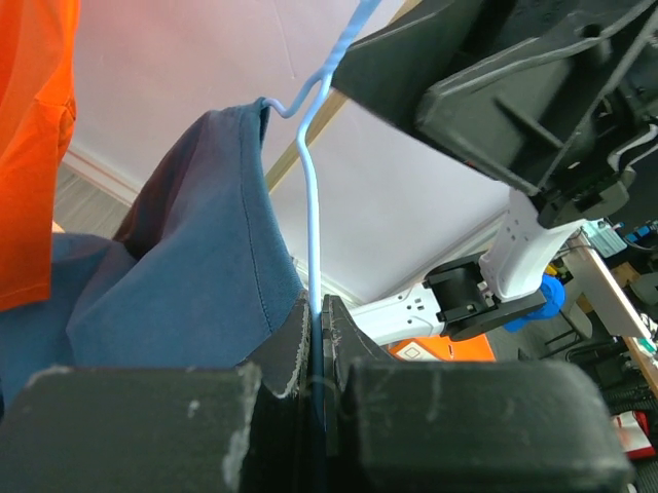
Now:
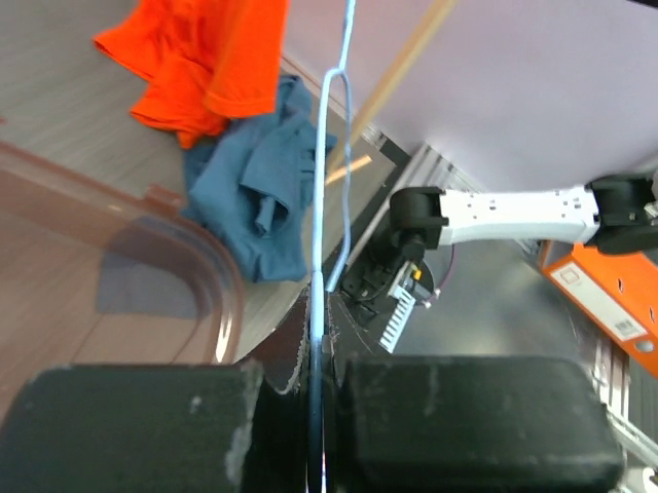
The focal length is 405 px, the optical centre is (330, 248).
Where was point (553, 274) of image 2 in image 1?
[398, 353]
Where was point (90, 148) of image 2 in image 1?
out of view
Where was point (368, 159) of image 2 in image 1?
hidden
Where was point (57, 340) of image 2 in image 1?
out of view
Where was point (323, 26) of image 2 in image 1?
[134, 128]
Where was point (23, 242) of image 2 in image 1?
out of view
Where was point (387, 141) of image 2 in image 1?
hidden
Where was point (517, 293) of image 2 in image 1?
hidden
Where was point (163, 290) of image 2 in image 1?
out of view
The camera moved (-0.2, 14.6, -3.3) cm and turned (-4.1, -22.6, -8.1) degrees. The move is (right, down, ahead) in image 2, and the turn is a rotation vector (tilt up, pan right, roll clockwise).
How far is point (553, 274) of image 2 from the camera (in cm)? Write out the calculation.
Same point in image 1: (398, 353)
Lens distortion: small
With the camera's turn undone = (398, 353) rotated by (4.1, 22.6, 8.1) degrees = (564, 358)
Parallax in y = 358 - 274 = 84 px
Pixels from centre = 358 - 248 = 110 px
Depth = (focal length · move down - pixels from centre · move ahead) / parallax = (405 · 14.6 - 110 · (-3.3)) / 84 = (5913 - (-363)) / 84 = 6276 / 84 = 74.7 cm
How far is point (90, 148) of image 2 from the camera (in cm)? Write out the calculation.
Same point in image 1: out of view, so can't triangulate
Depth ≈ 52.5 cm
